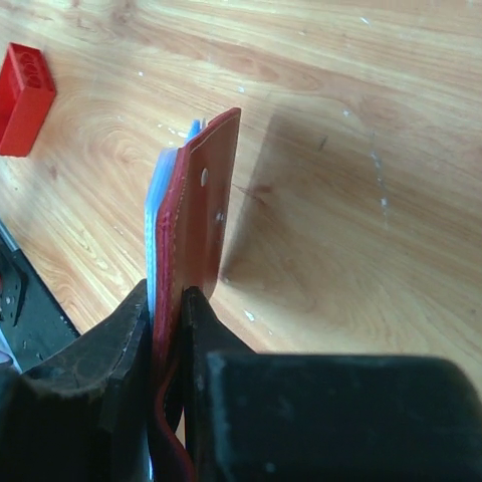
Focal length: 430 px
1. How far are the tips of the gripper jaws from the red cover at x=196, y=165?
1.7 inches away.
